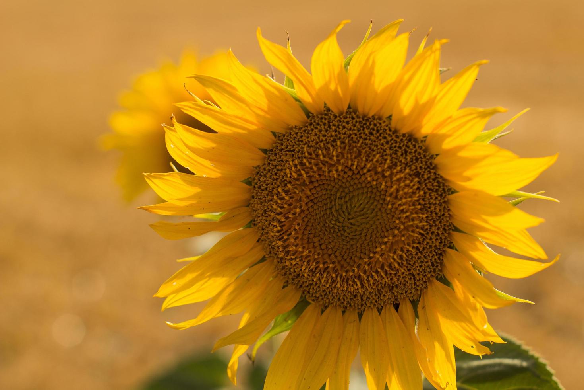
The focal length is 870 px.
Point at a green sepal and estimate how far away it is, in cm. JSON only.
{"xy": [281, 324], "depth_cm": 55.5}
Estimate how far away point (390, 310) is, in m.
0.541
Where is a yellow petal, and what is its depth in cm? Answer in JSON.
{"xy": [234, 295], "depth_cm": 55.2}
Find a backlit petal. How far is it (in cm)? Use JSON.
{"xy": [495, 258], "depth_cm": 48.9}
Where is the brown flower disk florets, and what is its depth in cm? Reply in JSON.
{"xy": [352, 211], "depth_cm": 53.1}
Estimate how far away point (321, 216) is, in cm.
54.4
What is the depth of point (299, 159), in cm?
54.0
